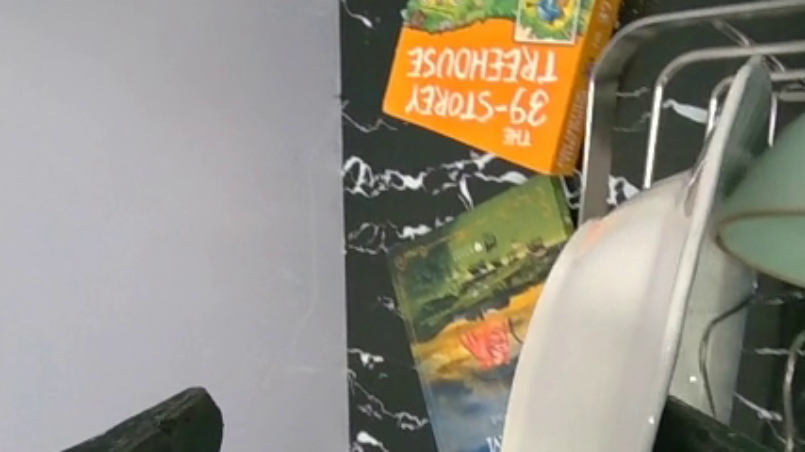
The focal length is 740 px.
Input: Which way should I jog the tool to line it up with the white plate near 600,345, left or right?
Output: right
